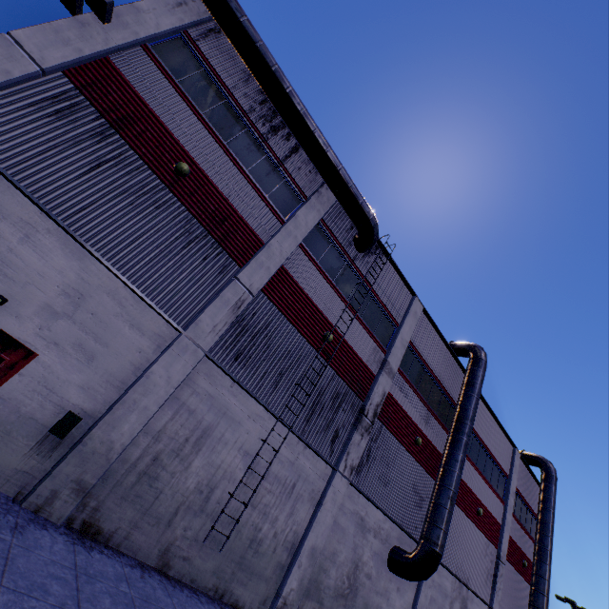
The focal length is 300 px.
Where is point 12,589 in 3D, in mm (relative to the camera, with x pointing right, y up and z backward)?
(-4097, -4003, -4277)

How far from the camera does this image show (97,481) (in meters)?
7.32

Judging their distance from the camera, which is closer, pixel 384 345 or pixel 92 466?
pixel 92 466

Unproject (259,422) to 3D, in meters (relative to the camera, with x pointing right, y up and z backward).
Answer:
(-1.54, -3.99, -10.34)

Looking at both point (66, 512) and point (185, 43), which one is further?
point (185, 43)

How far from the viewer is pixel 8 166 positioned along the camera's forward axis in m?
7.19

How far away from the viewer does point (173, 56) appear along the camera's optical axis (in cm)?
1028

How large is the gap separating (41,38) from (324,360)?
1268 cm

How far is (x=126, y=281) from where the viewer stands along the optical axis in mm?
8172

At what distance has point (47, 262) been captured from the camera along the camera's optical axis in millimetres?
7402

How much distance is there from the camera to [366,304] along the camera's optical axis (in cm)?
1487

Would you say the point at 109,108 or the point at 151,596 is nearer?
the point at 151,596

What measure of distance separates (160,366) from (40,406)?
2604 millimetres

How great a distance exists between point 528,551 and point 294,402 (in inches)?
980

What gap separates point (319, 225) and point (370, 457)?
1052 cm

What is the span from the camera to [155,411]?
825 centimetres

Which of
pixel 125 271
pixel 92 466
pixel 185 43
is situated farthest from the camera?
pixel 185 43

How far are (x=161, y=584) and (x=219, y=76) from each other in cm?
1556

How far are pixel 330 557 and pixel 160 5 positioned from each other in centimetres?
2006

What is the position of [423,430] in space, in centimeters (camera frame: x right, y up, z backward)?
(636, -672, -1622)

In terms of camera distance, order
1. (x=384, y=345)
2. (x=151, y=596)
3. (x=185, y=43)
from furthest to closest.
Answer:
(x=384, y=345) → (x=185, y=43) → (x=151, y=596)

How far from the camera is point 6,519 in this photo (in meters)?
5.68

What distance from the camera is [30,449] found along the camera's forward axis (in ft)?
22.3
